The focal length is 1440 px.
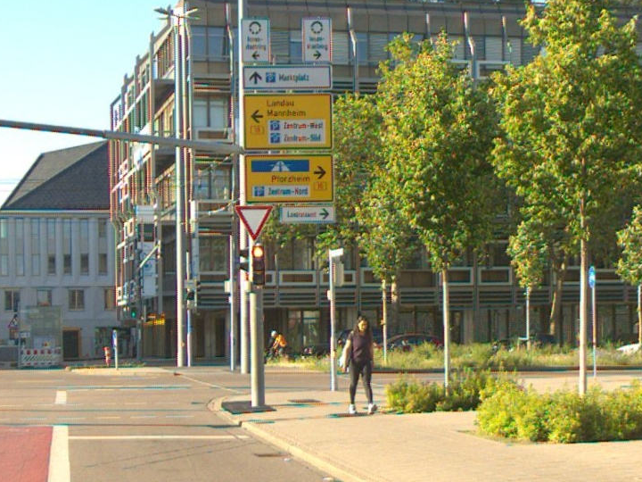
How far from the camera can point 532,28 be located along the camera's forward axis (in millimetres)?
19899

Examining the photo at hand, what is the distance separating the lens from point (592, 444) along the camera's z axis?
1772 centimetres

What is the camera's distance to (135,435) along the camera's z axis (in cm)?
2259

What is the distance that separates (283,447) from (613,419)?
4.69 meters

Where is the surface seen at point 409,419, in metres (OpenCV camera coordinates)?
(1.45, 2.79, 23.49)

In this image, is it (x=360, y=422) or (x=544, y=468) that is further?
(x=360, y=422)

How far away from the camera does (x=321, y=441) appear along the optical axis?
2008 centimetres

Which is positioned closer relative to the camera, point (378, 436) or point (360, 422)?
point (378, 436)

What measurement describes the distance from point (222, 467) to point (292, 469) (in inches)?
34.1

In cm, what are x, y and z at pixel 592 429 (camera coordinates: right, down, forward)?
(353, 234, 1866)

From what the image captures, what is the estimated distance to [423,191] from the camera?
87.1 ft

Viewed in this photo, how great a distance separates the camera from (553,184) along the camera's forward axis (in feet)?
66.8

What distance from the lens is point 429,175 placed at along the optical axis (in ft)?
86.4

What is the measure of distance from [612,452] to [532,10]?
6.46 m

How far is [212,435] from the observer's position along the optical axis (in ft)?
75.3

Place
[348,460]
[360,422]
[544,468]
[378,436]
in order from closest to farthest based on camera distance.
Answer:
1. [544,468]
2. [348,460]
3. [378,436]
4. [360,422]

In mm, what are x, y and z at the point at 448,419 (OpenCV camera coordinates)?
(2051, 2760, 23225)

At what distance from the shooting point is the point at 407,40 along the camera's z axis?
80.5 m

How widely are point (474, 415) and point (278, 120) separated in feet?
29.6

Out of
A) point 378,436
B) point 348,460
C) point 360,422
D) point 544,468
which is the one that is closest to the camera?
point 544,468

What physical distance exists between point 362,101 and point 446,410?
53.1 metres

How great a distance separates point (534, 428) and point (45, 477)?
6539mm
